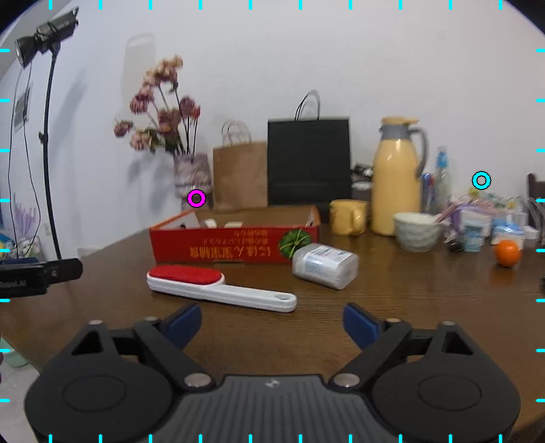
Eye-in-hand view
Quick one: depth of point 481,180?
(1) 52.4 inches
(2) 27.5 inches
2
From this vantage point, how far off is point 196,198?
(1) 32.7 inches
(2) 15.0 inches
1
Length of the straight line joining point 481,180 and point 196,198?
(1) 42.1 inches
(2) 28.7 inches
1
